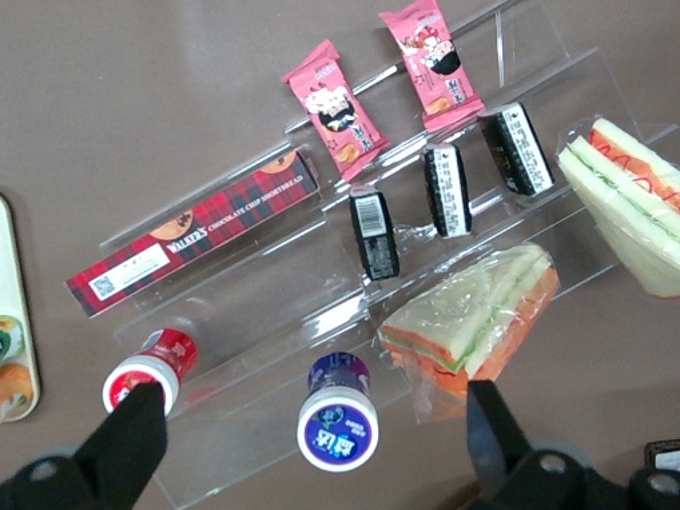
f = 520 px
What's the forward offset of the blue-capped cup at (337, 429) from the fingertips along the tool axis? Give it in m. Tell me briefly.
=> 0.172 m forward.
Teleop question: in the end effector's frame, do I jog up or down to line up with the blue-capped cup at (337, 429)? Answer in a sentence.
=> It's down in the gripper's frame.
